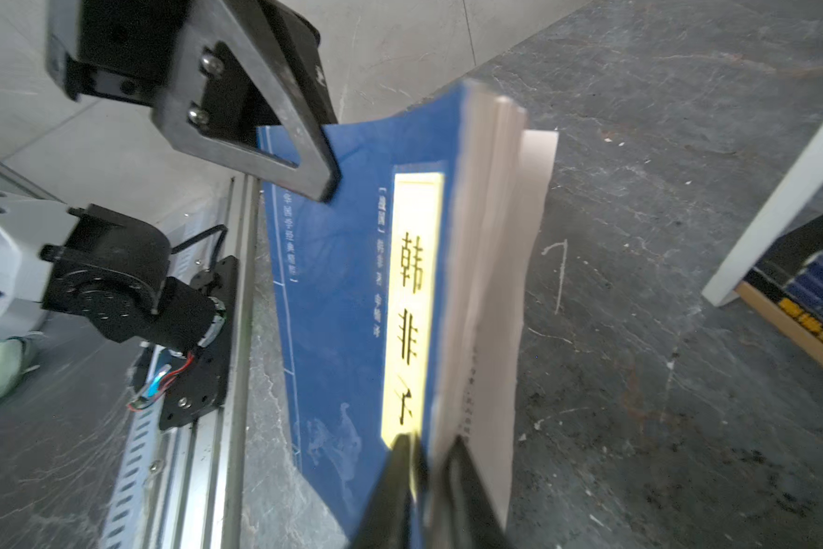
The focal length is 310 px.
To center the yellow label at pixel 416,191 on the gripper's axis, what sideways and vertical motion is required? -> Move the gripper 0.2 cm to the left and 6.5 cm up.
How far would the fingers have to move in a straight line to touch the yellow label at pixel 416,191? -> roughly 7.2 cm
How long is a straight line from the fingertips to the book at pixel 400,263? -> 5.3 cm in a straight line.
